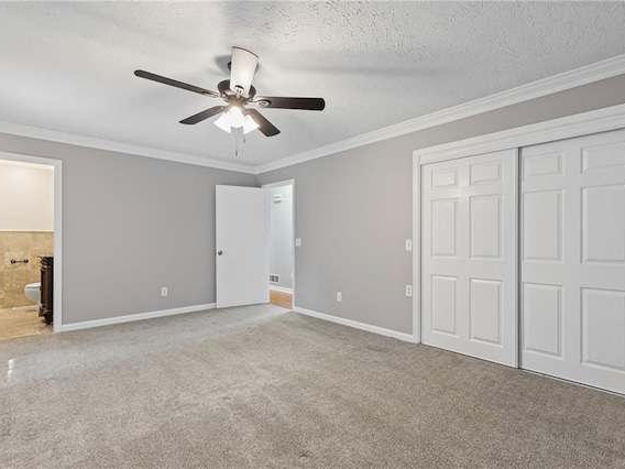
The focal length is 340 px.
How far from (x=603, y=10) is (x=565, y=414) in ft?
8.05

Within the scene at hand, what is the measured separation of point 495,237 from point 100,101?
3869mm

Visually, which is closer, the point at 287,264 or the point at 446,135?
the point at 446,135

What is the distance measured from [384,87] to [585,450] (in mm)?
2800

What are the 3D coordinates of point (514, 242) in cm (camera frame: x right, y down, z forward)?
(180, 7, 294)

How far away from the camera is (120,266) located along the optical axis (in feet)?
15.4

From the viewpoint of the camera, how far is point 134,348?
11.8ft

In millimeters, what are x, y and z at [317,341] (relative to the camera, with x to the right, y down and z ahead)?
(60, 1196, 3772)

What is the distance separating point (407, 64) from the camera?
2.47 m

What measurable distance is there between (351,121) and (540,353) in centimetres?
285

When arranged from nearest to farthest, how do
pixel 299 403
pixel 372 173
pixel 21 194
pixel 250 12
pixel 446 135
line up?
1. pixel 250 12
2. pixel 299 403
3. pixel 446 135
4. pixel 372 173
5. pixel 21 194

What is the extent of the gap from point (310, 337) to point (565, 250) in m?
2.65

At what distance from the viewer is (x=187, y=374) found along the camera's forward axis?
2.91 metres

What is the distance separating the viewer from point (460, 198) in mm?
3330

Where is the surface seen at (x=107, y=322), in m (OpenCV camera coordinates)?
(-2.70, 1.15, 4.56)

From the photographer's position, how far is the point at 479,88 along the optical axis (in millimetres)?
2853

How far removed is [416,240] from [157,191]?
373 centimetres

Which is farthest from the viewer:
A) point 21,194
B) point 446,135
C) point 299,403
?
point 21,194

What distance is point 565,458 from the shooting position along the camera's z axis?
5.69 feet

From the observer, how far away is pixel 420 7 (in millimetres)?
1848

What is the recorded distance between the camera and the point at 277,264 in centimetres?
742

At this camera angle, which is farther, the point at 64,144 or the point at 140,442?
the point at 64,144

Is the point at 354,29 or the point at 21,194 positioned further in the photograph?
the point at 21,194
